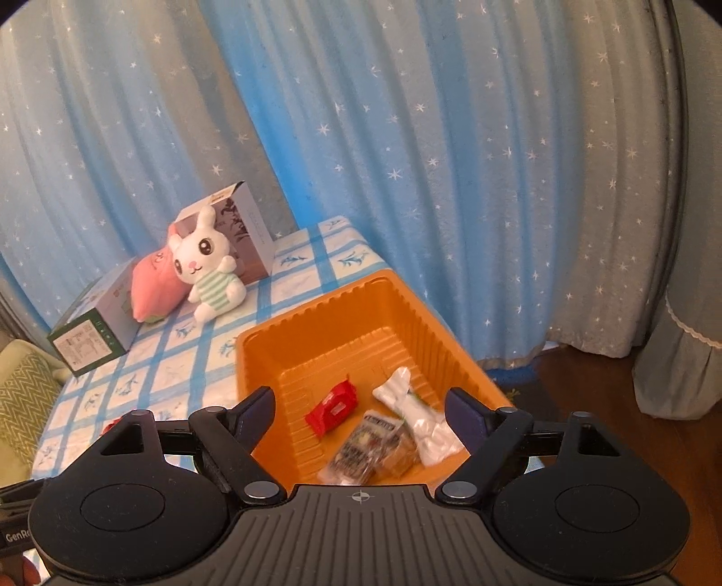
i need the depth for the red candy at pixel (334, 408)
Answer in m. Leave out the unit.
0.34

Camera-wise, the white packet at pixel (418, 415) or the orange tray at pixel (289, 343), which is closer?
white packet

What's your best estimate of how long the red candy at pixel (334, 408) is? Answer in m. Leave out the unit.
0.06

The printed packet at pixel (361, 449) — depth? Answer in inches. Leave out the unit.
12

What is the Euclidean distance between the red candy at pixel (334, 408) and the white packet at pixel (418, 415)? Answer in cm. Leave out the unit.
9

